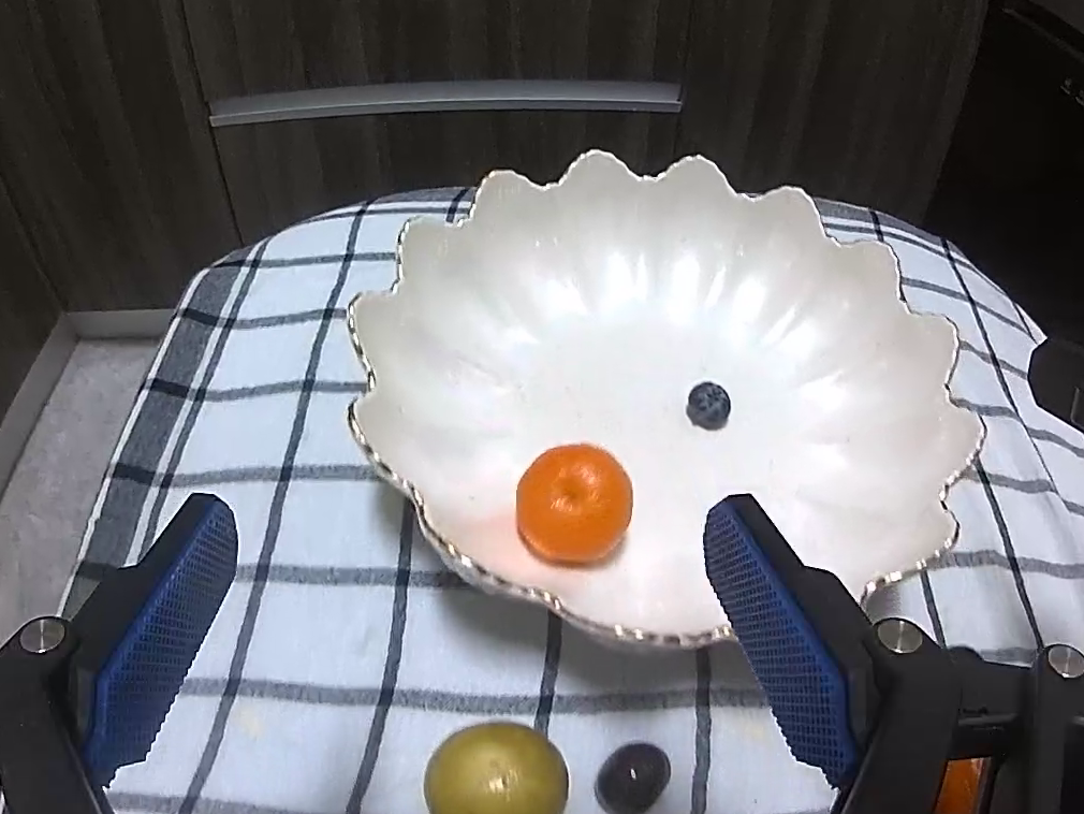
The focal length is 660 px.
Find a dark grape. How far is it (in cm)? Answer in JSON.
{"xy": [631, 779], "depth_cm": 17.7}
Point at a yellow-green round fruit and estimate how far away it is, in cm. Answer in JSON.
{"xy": [496, 785], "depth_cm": 16.3}
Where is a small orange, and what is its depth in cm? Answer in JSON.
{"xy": [575, 502], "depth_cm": 23.7}
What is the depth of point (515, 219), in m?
0.357
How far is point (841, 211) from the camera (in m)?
0.437
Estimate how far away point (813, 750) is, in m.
0.062
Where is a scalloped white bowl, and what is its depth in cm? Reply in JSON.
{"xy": [585, 279], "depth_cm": 36.7}
